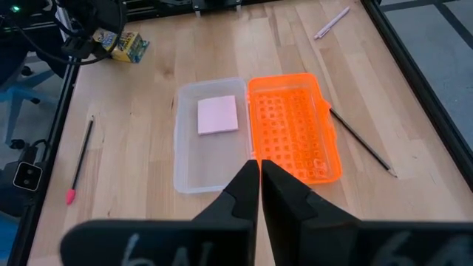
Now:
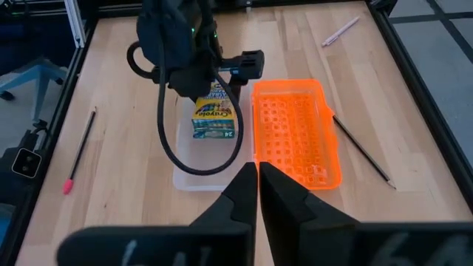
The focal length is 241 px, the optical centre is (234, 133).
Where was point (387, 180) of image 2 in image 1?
[388, 169]
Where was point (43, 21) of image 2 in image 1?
[35, 34]
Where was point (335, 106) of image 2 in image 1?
[331, 99]
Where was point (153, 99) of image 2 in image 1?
[149, 103]
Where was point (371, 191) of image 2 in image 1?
[372, 180]
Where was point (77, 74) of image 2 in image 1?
[73, 85]
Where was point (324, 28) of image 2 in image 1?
[316, 21]
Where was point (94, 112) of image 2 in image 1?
[92, 121]
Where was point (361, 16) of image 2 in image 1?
[351, 6]
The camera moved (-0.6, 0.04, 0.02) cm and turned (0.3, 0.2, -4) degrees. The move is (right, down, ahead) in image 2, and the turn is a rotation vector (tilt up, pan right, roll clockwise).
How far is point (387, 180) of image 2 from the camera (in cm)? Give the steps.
Match in image 1: (388, 169)
Lens distortion: small
With the camera's turn undone = (388, 169) rotated by (-0.3, -0.2, 4) degrees = (384, 181)
Shift in x = 384 − 387 = -3 px, too small to triangulate
Estimated depth ≈ 40.2 cm
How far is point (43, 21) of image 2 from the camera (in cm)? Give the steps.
Match in image 1: (35, 34)
Lens distortion: small
With the camera's turn undone = (35, 34) rotated by (-0.3, -0.2, 4) degrees = (41, 22)
Shift in x = 41 − 43 = -2 px, too small to triangulate
Estimated depth ≈ 64.3 cm
